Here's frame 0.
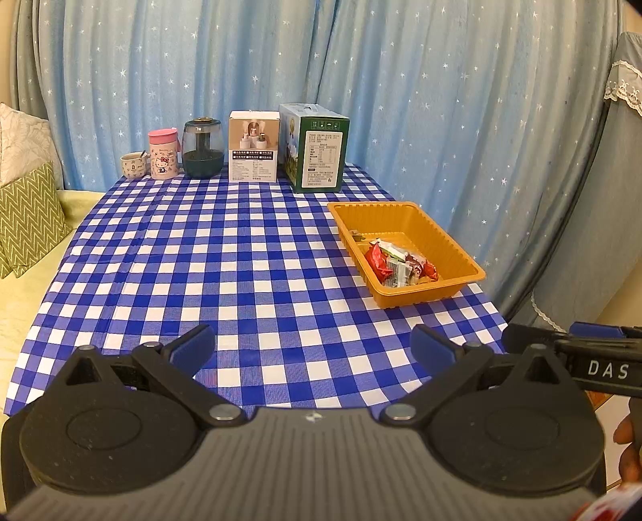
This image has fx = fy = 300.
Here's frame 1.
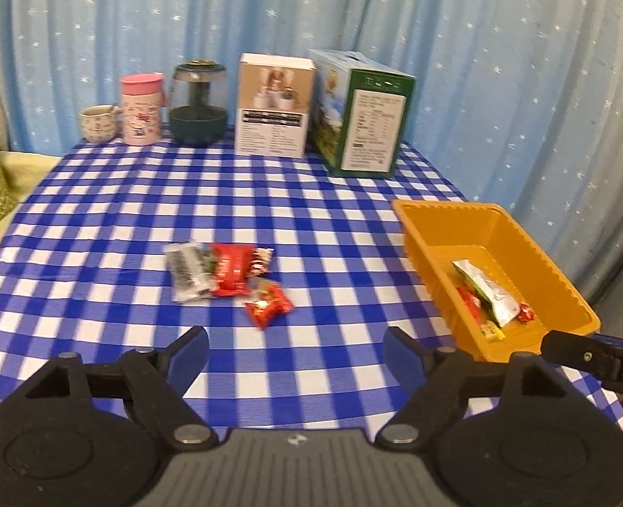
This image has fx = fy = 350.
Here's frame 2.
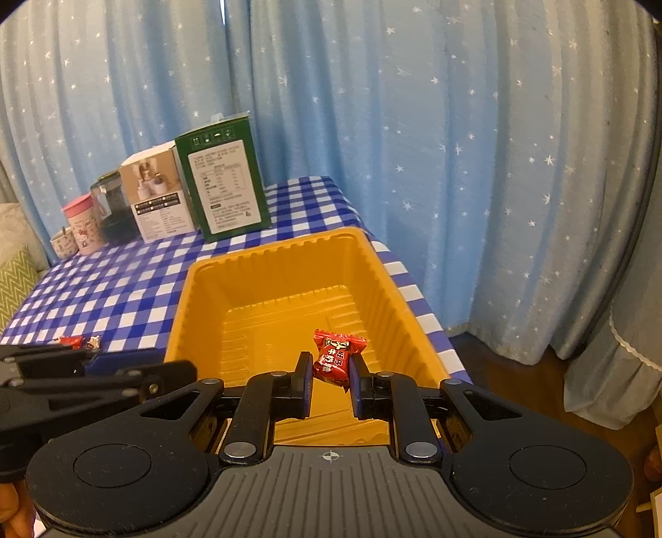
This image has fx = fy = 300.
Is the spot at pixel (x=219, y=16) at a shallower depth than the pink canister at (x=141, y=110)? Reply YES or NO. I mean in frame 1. NO
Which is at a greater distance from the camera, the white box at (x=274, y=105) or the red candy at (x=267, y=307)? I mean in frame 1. The white box
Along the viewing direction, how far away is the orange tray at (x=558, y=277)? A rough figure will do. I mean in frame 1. 40 cm
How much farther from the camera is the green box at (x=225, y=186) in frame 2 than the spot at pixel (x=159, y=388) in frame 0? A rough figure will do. 41 cm
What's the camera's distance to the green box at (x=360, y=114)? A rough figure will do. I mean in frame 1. 57 cm
